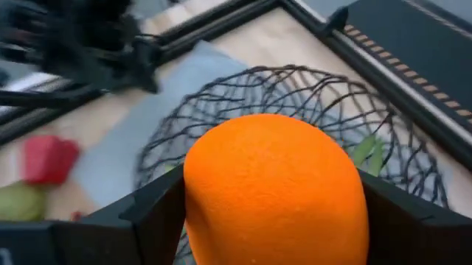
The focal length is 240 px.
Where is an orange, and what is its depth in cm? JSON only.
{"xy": [273, 192], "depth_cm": 7.3}
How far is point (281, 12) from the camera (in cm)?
53.2
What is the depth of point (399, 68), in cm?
39.1
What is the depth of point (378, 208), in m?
0.07
